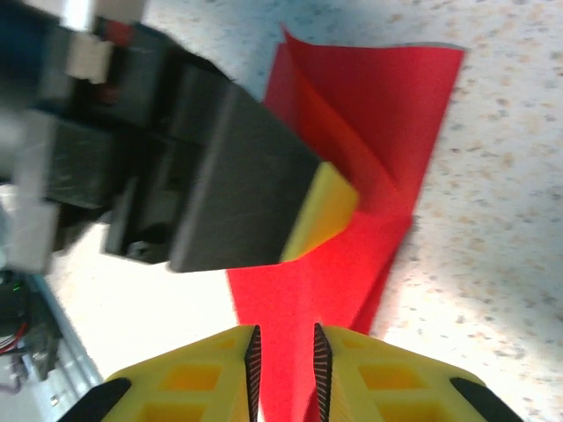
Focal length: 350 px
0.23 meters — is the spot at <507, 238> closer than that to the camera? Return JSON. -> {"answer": true}
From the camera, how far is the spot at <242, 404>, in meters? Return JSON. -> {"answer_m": 0.06}
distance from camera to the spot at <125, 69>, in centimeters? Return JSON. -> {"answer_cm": 8}
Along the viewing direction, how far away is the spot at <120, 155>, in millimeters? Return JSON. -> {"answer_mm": 86}
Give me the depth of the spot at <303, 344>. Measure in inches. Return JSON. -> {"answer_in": 6}
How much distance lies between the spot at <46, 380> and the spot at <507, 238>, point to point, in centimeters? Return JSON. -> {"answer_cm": 47}
